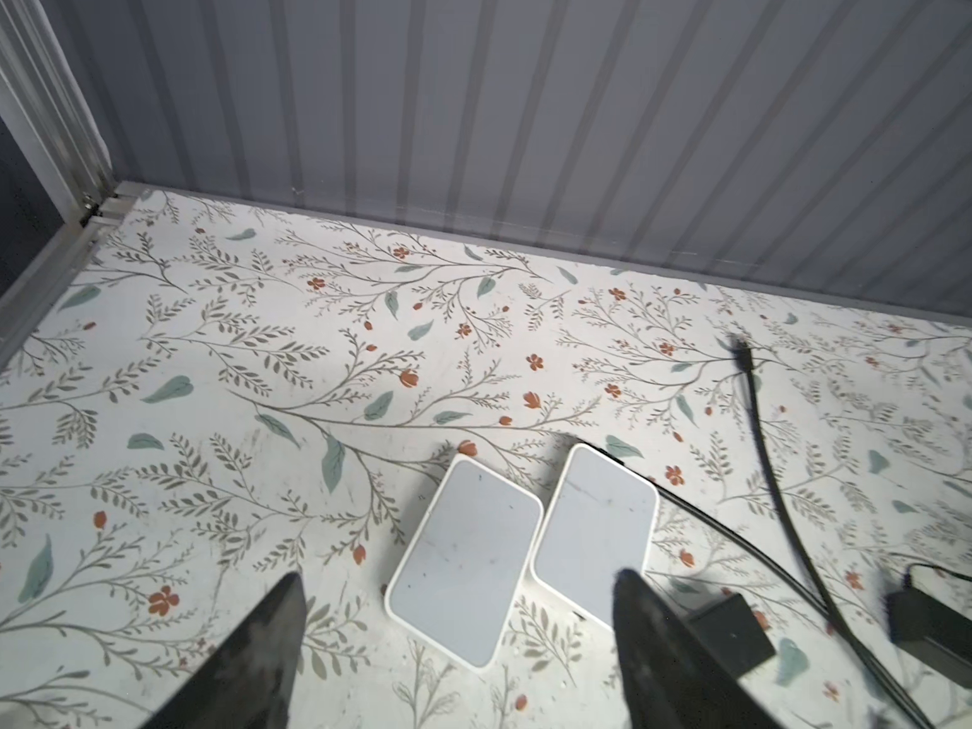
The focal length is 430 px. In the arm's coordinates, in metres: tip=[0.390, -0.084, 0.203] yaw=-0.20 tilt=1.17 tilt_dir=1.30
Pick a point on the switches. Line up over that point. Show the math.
Switches: at (466, 557)
Spot straight below the gripper: (395, 682)
Error right in the picture ≈ 0.036 m
Error up in the picture ≈ 0.057 m
Picture right, in the arm's axes = (cos(yaw), sin(yaw)) = (cos(-0.20), sin(-0.20)) = (0.980, -0.199)
Picture up, in the arm's axes = (-sin(yaw), cos(yaw)) = (0.199, 0.980)
Move = error right × picture right + error up × picture up = 0.036 × (0.980, -0.199) + 0.057 × (0.199, 0.980) = (0.047, 0.049) m
Target = tip + move = (0.390, -0.084) + (0.047, 0.049) = (0.437, -0.035) m
Length of the move = √(0.047² + 0.049²) = 0.068 m
Lined up already (within 0.02 m)? 0.068 ≥ 0.02, so no
